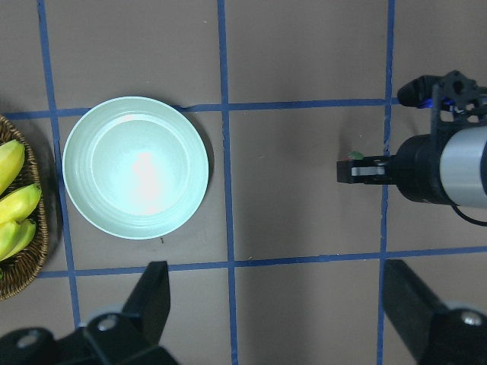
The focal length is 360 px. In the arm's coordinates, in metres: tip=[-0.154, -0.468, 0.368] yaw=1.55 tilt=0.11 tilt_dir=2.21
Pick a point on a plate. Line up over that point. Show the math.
Plate: at (135, 159)
Where the gripper would land: (241, 172)
Error right in the picture: about -0.150 m
Error up in the picture: about 0.023 m
Picture right, in the arm's axes = (cos(yaw), sin(yaw)) = (cos(1.55), sin(1.55)) = (0.021, 1.000)
Picture up, in the arm's axes = (-sin(yaw), cos(yaw)) = (-1.000, 0.021)
Move = error right * picture right + error up * picture up = -0.150 * (0.021, 1.000) + 0.023 * (-1.000, 0.021) = (-0.026, -0.150) m
Target = tip + move = (-0.154, -0.468) + (-0.026, -0.150) = (-0.180, -0.618) m
Distance to move = sqrt((-0.026)^2 + (-0.150)^2) = 0.152 m
Lined up to begin with (within 0.02 m)? 0.152 >= 0.02, so no
